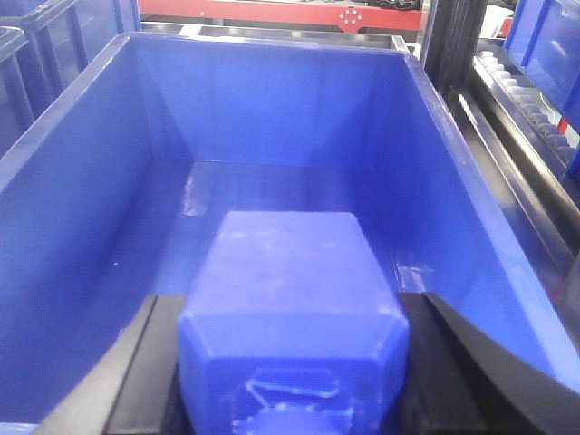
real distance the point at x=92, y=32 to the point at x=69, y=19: 8.3cm.
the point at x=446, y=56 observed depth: 84.6cm.
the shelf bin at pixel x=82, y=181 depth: 41.1cm.
